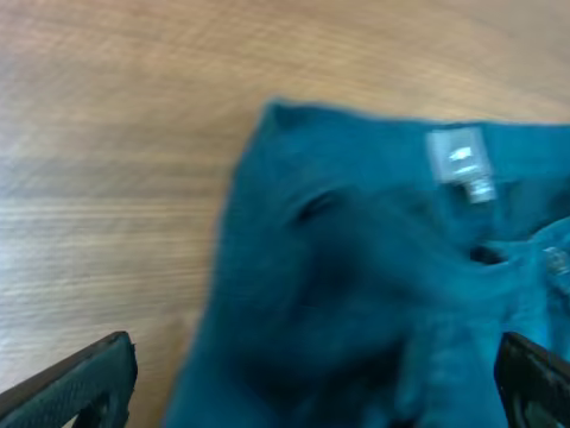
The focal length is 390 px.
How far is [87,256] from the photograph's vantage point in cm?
14.0

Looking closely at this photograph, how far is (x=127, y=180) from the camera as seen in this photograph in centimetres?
15.1

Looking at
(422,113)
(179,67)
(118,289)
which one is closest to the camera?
(118,289)

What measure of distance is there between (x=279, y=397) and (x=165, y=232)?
79mm

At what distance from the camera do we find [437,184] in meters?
0.207

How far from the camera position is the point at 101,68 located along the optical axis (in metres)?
0.156

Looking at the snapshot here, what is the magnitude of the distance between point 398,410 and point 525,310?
10.4 cm

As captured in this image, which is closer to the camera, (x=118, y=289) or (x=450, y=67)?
(x=118, y=289)

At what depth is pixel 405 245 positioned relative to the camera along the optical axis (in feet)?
0.612

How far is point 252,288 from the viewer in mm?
158

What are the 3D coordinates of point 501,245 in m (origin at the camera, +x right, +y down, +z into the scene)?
(0.126, 0.018, 0.213)

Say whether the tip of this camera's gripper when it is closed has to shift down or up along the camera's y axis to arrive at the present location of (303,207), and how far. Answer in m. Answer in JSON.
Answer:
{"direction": "up", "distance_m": 0.037}

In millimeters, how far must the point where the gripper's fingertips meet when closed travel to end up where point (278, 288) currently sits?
67

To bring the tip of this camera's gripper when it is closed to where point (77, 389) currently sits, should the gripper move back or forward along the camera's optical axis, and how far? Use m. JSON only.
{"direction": "back", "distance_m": 0.018}

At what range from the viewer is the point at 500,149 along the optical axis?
236mm

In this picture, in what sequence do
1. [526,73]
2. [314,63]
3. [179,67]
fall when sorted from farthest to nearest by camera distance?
[526,73] → [314,63] → [179,67]

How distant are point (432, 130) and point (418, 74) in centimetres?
3.8

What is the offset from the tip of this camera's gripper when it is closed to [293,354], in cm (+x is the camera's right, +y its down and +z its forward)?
(-0.4, 2.4, 6.3)

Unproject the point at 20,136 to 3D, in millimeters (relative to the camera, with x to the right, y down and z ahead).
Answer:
(-91, -27, 141)

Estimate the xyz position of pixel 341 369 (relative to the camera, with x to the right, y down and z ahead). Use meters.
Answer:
(0.025, 0.067, 0.165)

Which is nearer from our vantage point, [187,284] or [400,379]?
[187,284]

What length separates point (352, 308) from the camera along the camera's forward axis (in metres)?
0.172

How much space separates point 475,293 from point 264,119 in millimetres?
142

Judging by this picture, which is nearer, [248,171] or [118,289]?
[118,289]

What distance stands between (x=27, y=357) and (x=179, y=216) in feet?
0.215

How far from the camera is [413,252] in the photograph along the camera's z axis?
0.187 metres

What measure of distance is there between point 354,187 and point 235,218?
0.194 ft
